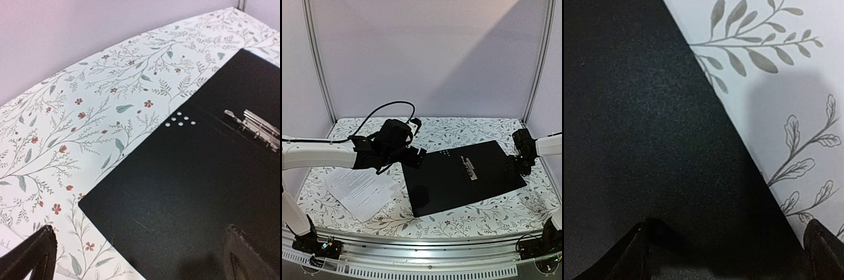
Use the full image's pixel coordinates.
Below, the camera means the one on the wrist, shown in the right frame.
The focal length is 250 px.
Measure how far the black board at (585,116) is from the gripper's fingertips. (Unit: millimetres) 79 mm in a straight line.
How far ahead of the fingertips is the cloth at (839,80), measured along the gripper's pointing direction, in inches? About 1.2 in along the axis.
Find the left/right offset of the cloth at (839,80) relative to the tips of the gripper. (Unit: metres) From here, 0.048 m to the right.
